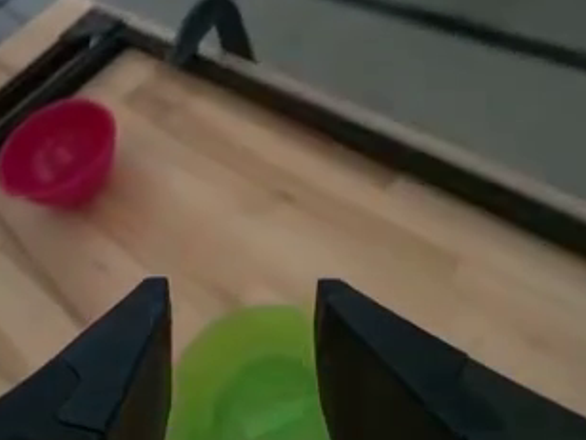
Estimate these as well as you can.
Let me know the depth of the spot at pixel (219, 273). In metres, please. Around 0.472 m
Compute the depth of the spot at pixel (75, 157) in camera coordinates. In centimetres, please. Around 55.7 cm
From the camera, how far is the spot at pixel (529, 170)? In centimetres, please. Around 153.7 cm
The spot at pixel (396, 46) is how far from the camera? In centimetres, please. Around 186.3 cm
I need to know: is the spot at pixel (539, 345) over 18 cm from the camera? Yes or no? Yes
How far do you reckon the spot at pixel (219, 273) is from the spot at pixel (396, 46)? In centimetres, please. Around 153.5 cm
